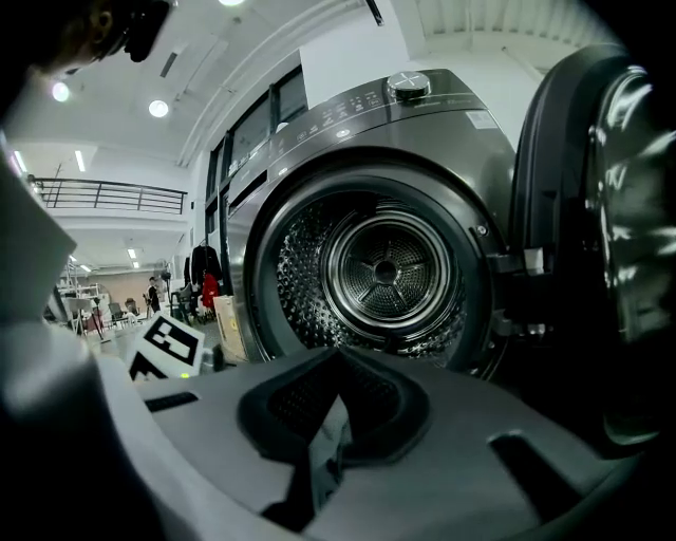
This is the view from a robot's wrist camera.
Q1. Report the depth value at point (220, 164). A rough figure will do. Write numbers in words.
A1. one hundred twenty-one inches

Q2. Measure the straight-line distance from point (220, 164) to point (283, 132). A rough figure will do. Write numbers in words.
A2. one hundred eighty-four inches

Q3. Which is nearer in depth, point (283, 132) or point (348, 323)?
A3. point (283, 132)

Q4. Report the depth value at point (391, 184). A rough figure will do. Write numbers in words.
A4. eight inches

